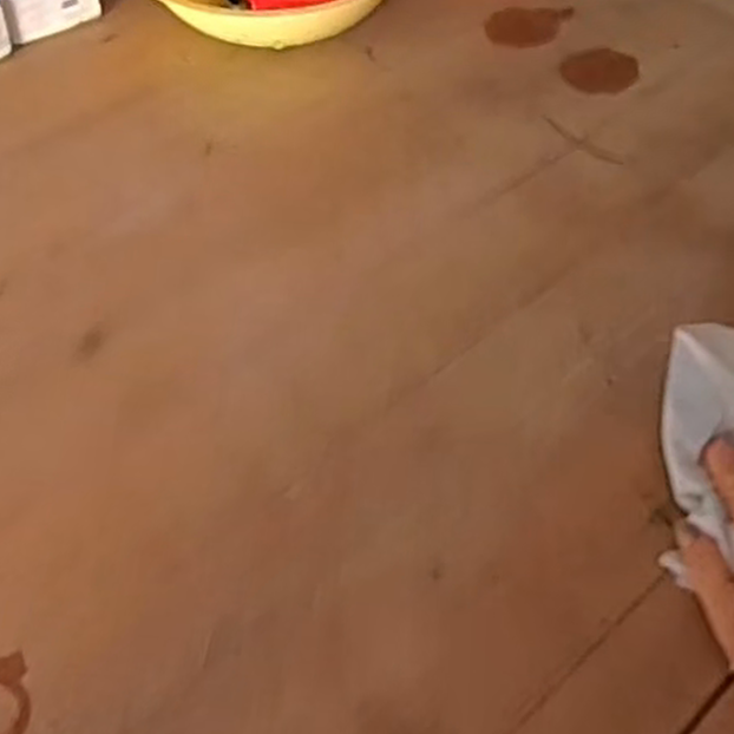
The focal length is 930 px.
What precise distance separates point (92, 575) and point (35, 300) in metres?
0.213

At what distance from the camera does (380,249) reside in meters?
0.619

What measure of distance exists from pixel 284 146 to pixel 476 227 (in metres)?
0.164

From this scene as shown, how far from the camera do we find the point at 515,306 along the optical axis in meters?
0.592

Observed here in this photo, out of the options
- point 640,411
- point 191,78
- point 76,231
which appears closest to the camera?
point 640,411

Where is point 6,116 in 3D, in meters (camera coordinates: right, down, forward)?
(-0.296, -0.206, 0.738)

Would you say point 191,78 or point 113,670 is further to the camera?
point 191,78

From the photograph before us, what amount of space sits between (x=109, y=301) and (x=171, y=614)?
0.751 feet

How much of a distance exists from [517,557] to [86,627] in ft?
0.700

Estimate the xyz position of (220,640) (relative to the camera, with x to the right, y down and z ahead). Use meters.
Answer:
(-0.070, 0.127, 0.452)

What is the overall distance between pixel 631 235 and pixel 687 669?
0.959 feet

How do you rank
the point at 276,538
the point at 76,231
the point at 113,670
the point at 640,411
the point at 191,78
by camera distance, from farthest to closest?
the point at 191,78 → the point at 76,231 → the point at 640,411 → the point at 276,538 → the point at 113,670

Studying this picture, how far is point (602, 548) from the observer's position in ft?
1.597

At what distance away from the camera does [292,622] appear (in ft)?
1.506

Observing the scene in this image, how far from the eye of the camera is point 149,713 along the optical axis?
0.431 m

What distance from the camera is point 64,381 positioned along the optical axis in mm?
558

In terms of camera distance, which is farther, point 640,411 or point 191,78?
point 191,78

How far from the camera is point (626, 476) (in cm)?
51.2

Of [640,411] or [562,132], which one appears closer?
[640,411]

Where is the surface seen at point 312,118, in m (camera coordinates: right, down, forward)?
(-0.043, -0.195, 0.715)

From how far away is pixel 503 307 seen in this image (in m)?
0.591

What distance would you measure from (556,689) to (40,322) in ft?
1.223

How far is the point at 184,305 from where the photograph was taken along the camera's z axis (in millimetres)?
598
